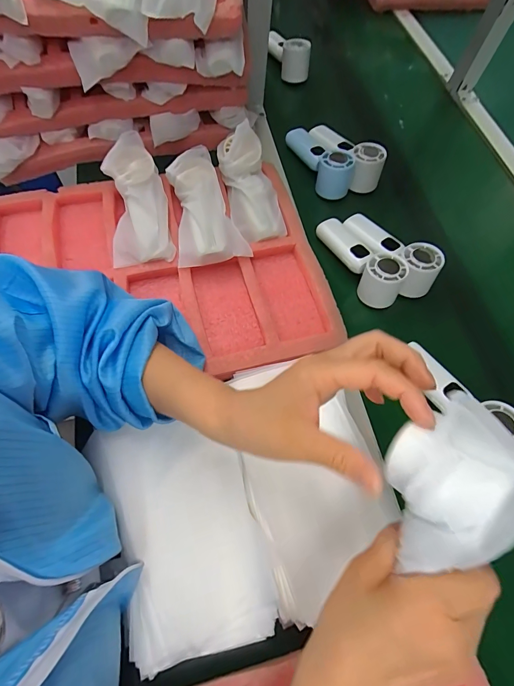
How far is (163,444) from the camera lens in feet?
1.218

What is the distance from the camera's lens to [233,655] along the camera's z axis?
0.307 meters

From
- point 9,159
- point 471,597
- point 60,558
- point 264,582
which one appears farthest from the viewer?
point 9,159

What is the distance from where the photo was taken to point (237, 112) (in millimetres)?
533

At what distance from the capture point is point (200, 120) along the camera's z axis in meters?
0.554

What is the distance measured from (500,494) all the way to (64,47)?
619 mm

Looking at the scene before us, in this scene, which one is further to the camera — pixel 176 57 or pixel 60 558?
pixel 176 57

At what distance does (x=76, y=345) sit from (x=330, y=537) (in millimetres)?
286

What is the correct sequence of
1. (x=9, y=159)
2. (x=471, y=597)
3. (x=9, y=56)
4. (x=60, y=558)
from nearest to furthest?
(x=471, y=597), (x=60, y=558), (x=9, y=56), (x=9, y=159)

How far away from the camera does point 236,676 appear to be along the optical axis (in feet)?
0.963

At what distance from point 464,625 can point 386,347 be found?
0.161 meters

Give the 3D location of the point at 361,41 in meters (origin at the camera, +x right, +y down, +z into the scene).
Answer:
(0.269, -0.784, 0.884)

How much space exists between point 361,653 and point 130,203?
0.502 meters

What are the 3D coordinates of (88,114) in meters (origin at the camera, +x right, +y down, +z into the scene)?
(-0.252, -0.341, 0.498)

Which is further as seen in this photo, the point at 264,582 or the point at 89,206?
the point at 89,206

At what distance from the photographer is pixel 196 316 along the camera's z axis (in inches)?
17.20

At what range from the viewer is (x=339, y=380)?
21.5 cm

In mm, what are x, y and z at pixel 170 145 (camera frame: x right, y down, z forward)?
(-142, -322, 548)

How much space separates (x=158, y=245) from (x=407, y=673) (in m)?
0.448

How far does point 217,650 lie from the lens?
0.305m

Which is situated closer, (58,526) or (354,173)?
(58,526)

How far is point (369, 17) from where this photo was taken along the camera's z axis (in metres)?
0.849

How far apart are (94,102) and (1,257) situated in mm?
336
